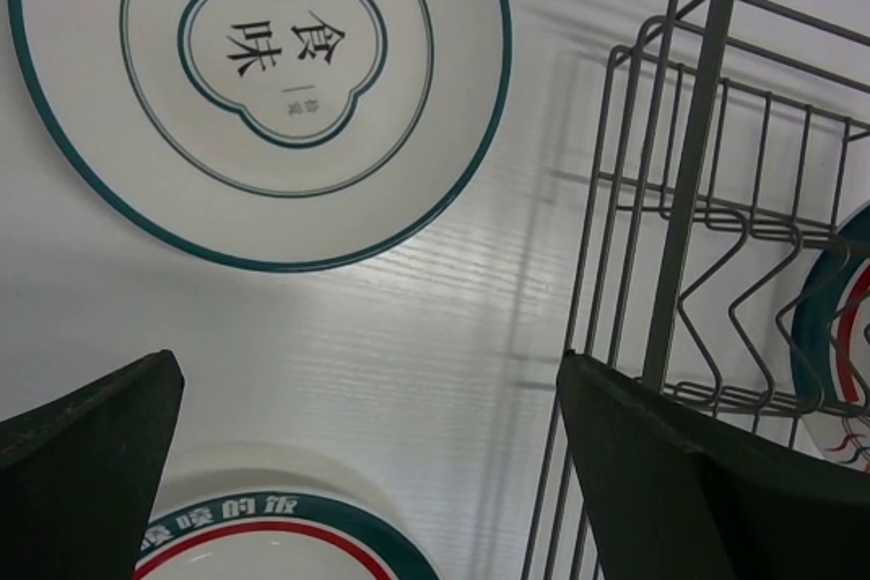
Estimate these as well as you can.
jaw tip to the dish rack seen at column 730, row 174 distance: 30 cm
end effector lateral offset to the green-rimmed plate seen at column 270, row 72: 4 cm to the left
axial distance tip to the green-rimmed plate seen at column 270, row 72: 16 cm
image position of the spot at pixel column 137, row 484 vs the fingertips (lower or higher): lower
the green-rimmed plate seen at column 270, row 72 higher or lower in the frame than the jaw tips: higher
